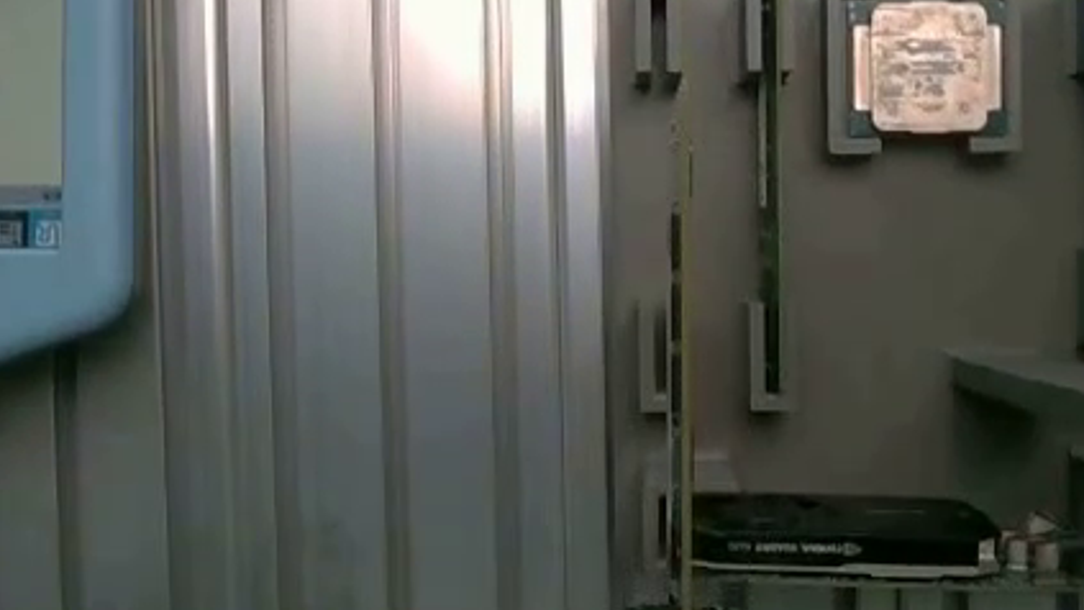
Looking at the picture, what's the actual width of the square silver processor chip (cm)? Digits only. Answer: 4.7
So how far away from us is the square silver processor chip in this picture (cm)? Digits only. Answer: 33.4
